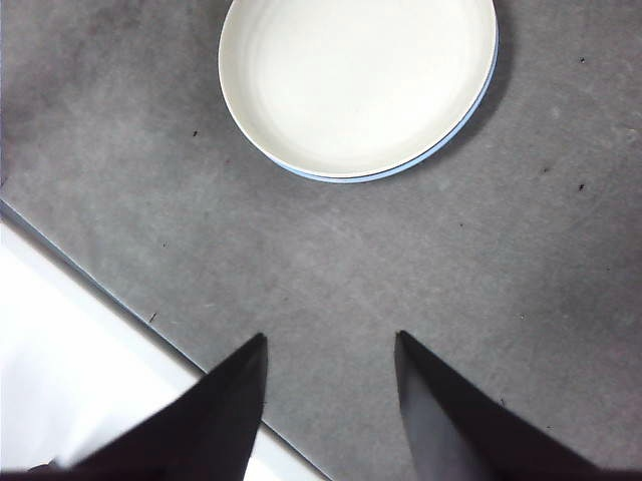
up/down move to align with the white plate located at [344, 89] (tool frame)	Up by 53 mm.
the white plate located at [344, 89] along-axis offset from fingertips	265 mm.
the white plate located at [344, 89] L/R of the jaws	Right.
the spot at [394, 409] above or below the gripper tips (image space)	Below.
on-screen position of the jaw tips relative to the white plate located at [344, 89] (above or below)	Below.
